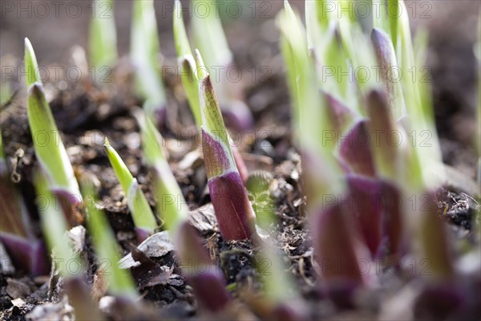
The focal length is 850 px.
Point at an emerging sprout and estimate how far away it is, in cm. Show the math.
Position in the image: (180, 224)
Edges: (137, 115), (217, 310)
Apparent size = sqrt((217 - 137)**2 + (310 - 115)**2) = 211 px
Actual size ~ 5.9 cm
Distance from the camera = focal length * actual size / apparent size = 850 * 5.9 / 211 = 23.8 cm
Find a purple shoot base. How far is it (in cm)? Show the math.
Position in the image: (232, 206)
Edges: (222, 174), (241, 239)
Apparent size = sqrt((241 - 222)**2 + (239 - 174)**2) = 68 px
Actual size ~ 2.2 cm
Distance from the camera = focal length * actual size / apparent size = 850 * 2.2 / 68 = 27.5 cm
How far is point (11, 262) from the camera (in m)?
0.333
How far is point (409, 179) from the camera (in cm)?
22.9
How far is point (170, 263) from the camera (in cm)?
27.9
